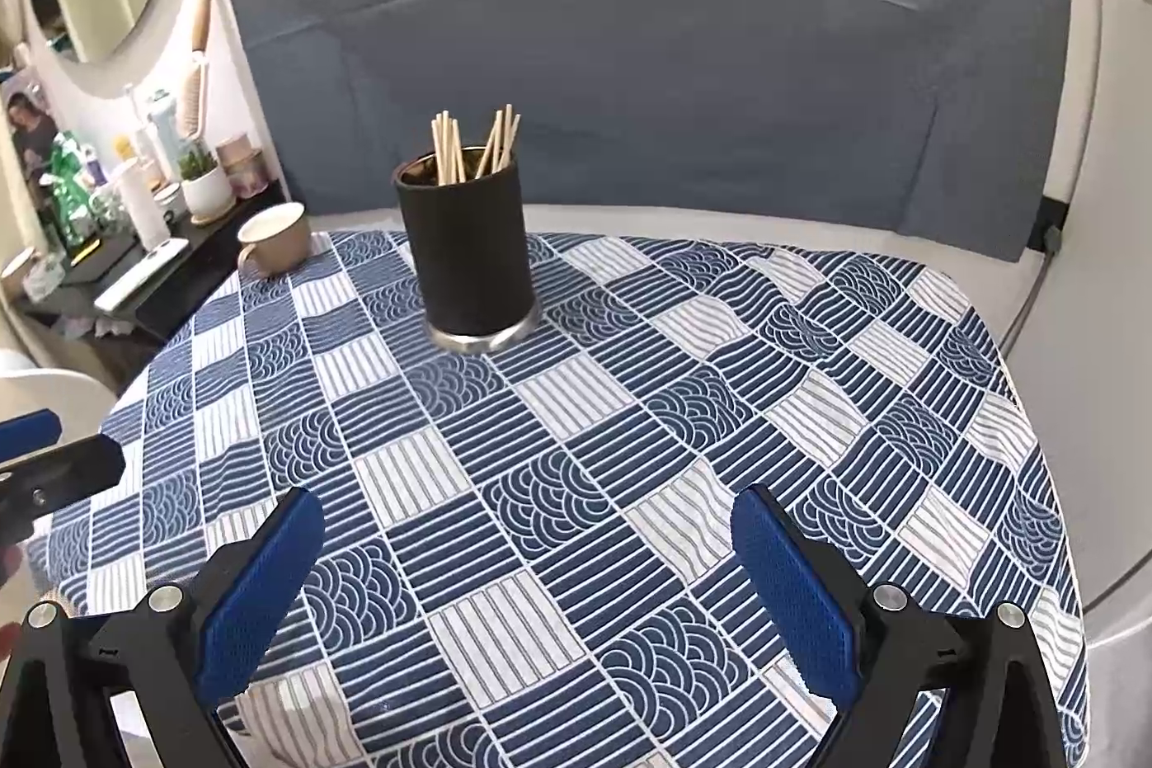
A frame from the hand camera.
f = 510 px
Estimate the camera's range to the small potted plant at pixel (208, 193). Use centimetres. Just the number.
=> 64.1
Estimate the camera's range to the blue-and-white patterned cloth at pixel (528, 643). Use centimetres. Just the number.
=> 26.9
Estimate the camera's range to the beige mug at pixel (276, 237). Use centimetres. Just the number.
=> 58.8
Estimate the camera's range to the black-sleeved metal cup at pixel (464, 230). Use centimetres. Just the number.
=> 39.8
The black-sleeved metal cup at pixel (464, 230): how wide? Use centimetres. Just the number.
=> 9.8
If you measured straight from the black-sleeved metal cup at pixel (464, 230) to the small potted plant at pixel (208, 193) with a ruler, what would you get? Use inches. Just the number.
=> 20.2
